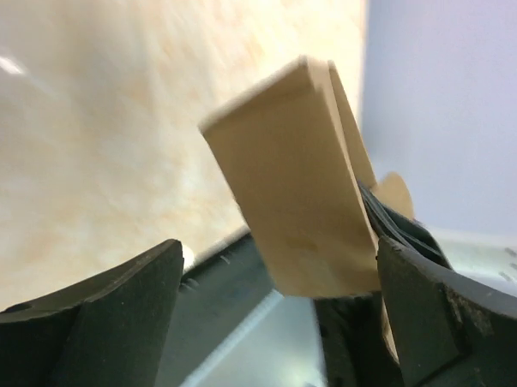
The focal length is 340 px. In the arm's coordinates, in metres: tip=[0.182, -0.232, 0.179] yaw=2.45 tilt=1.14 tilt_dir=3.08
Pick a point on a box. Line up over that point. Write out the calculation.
Box: at (293, 177)
Where the gripper would land: (69, 195)
Offset right in the image ~ 0.014 m
Offset up in the image ~ 0.029 m
Image right, in the arm's axes = (cos(yaw), sin(yaw)) = (cos(2.45), sin(2.45)) = (-0.770, 0.638)
Image up, in the arm's axes = (-sin(yaw), cos(yaw)) = (-0.638, -0.770)
Move = offset right * image right + offset up * image up = 0.014 * (-0.770, 0.638) + 0.029 * (-0.638, -0.770) = (-0.029, -0.013) m
Goal = tip + move = (0.182, -0.232) + (-0.029, -0.013) = (0.153, -0.245) m
Distance to move = sqrt((-0.029)**2 + (-0.013)**2) = 0.032 m
Already lined up (within 0.02 m)? 0.032 >= 0.02, so no
